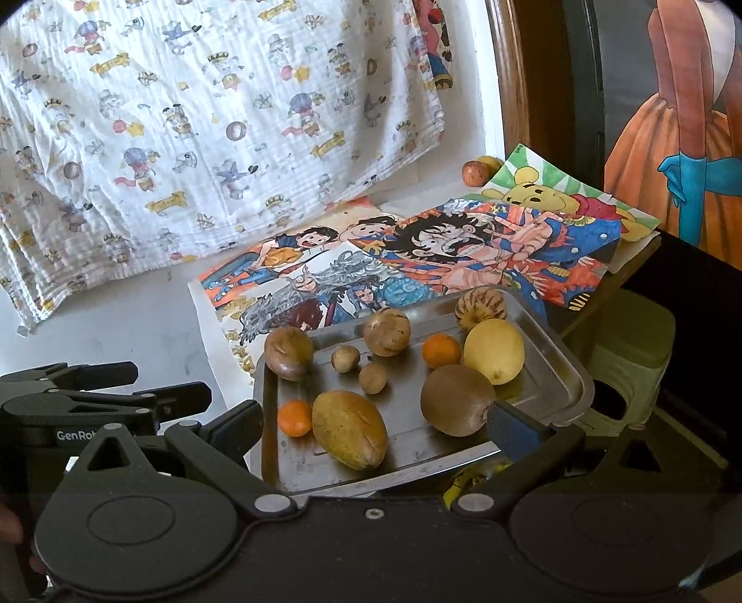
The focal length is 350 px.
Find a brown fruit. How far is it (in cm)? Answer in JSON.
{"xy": [290, 350], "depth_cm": 32.5}
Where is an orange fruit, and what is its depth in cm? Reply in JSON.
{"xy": [295, 415], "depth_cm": 28.9}
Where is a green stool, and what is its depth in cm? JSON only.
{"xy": [632, 352], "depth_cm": 60.2}
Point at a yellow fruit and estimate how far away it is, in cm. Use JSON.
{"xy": [493, 348], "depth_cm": 27.7}
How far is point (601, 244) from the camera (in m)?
0.40
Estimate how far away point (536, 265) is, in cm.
43.8
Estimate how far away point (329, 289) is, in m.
0.48
